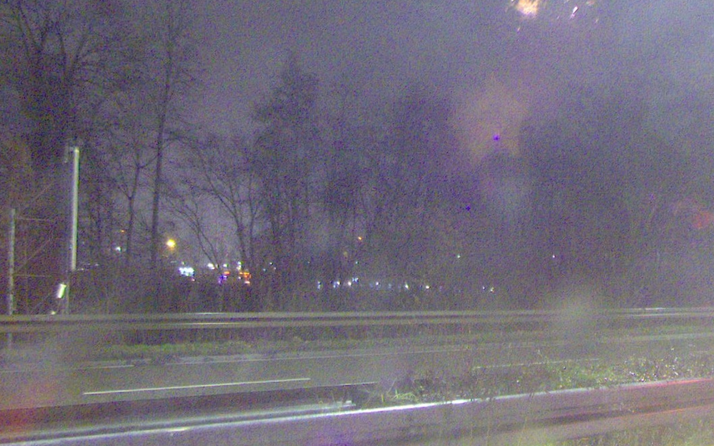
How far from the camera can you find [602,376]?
161 inches

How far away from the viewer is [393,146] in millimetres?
38338

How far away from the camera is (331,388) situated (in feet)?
27.4

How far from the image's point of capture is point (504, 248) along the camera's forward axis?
942 inches

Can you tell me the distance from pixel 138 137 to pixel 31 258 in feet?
88.2

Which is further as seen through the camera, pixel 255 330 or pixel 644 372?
pixel 255 330

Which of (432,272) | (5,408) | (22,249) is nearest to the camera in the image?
(5,408)

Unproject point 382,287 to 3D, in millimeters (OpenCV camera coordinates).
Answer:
(839, 1986, 21222)

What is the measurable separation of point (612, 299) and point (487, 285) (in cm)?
476

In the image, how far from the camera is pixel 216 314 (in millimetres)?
13809

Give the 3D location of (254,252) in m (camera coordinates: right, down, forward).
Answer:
(-2.78, 0.78, 18.79)

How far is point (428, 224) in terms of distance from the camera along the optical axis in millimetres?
22716

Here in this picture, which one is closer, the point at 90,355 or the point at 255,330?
the point at 90,355

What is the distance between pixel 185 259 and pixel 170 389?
9.01 meters

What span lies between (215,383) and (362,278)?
1173cm

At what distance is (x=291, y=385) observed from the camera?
870 cm

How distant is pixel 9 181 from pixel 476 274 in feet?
44.7

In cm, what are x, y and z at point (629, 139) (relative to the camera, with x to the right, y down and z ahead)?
(1022, -304, 2419)

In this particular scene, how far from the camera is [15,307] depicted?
1492 centimetres

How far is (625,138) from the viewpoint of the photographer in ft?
74.0

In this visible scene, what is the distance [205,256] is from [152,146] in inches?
835

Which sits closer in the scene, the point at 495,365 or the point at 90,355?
the point at 495,365

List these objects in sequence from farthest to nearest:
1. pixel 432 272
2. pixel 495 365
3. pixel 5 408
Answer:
1. pixel 432 272
2. pixel 5 408
3. pixel 495 365
